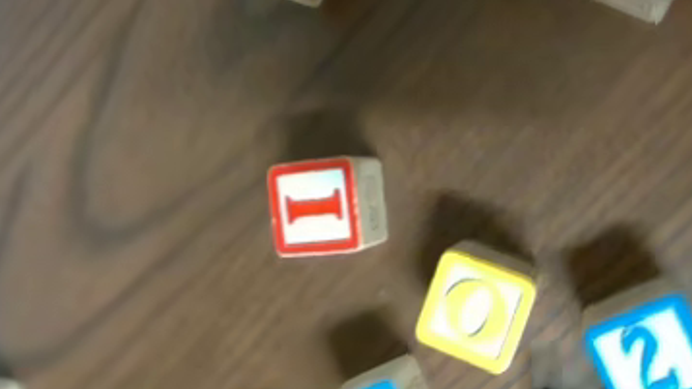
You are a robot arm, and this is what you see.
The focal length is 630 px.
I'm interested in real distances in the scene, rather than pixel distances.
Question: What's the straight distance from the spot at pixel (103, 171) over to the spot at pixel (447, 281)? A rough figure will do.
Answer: approximately 16 centimeters

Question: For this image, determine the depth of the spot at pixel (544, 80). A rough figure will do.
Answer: approximately 21 centimeters

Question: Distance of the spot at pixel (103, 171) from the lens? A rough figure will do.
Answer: approximately 27 centimeters

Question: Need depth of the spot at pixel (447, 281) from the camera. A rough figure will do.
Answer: approximately 19 centimeters

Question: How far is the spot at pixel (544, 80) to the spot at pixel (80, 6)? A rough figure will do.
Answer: approximately 19 centimeters

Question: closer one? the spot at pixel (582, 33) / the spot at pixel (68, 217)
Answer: the spot at pixel (582, 33)

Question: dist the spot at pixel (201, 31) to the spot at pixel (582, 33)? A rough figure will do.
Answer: approximately 14 centimeters

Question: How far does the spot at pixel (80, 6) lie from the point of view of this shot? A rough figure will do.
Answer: approximately 27 centimeters

